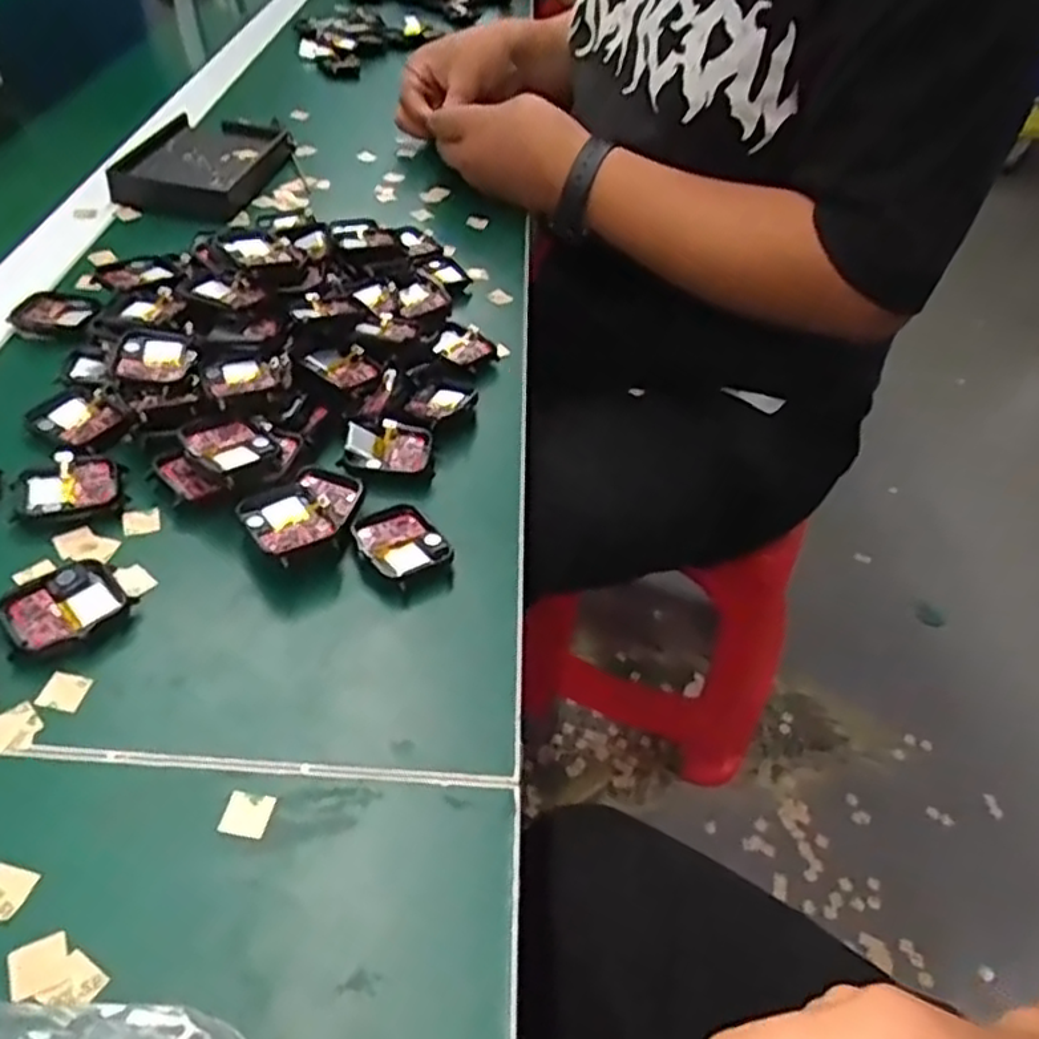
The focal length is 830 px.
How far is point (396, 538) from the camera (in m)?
0.372
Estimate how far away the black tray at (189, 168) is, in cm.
65.2
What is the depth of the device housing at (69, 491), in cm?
38.0
